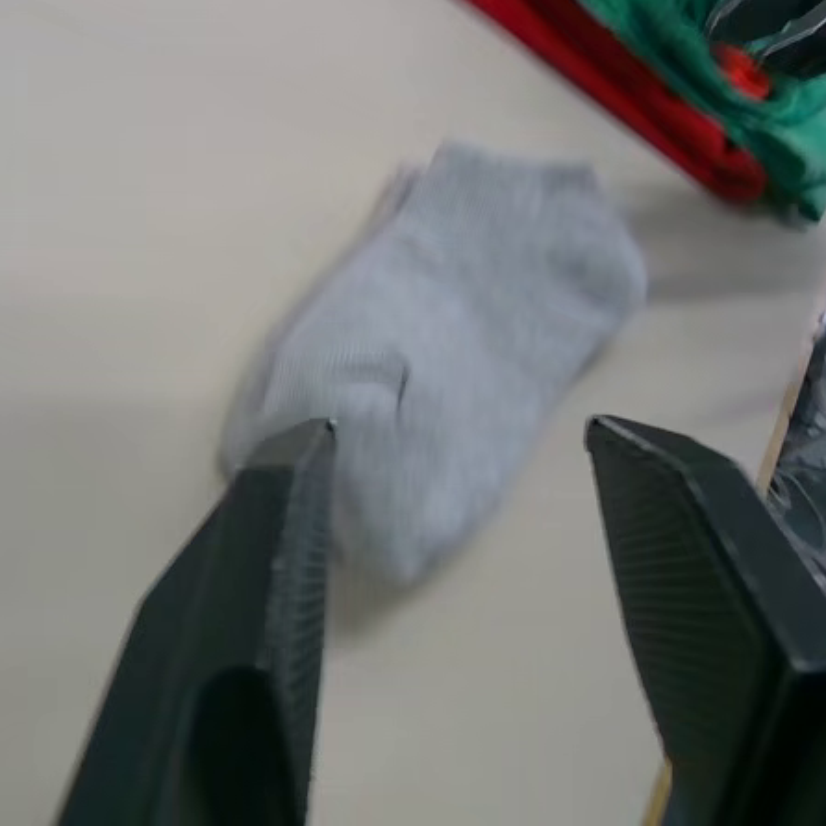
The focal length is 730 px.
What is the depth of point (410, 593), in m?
0.175
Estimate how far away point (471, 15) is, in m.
0.360
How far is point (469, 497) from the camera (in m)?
0.180
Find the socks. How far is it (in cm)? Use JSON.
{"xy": [478, 343], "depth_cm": 21.9}
